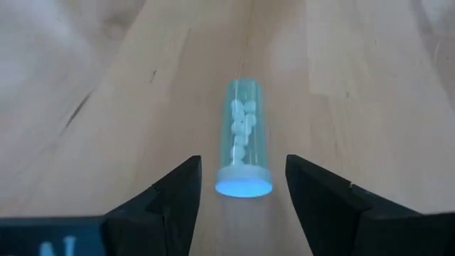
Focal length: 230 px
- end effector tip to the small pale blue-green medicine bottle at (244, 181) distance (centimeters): 1.2
